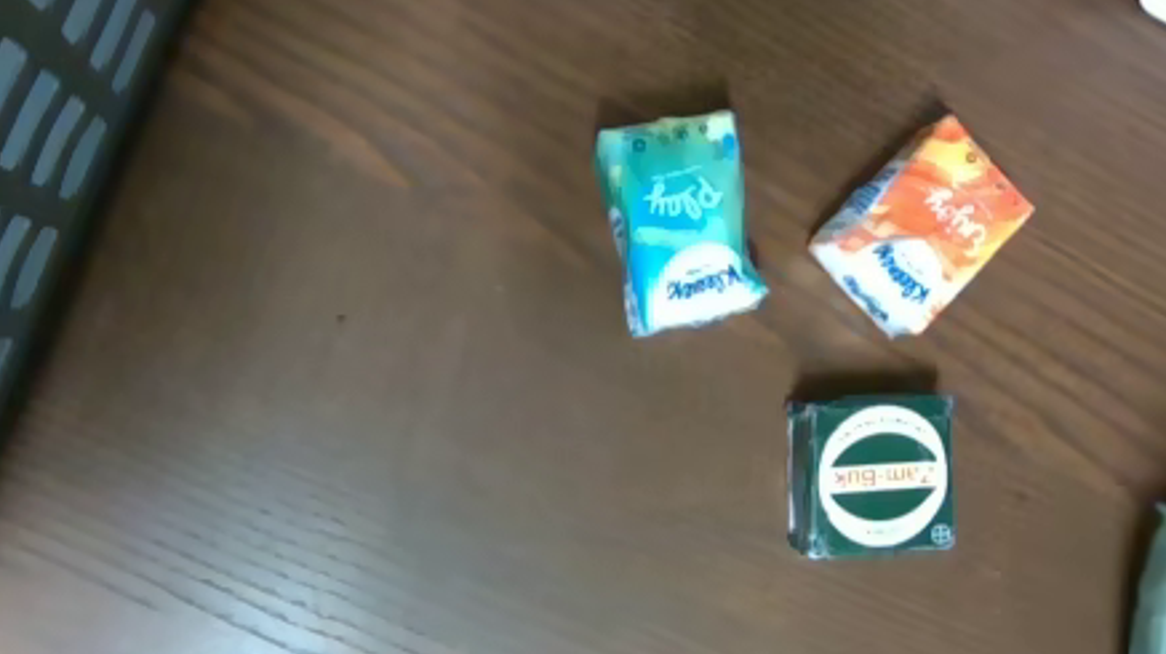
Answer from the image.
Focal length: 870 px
1. I need the width of the dark-green box near (868, 441). (Unit: centimeters) Return JSON.
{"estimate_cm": 6}
2. Depth estimate for the dark-green box near (868, 441), please. (Unit: centimeters) Return JSON.
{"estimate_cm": 34}
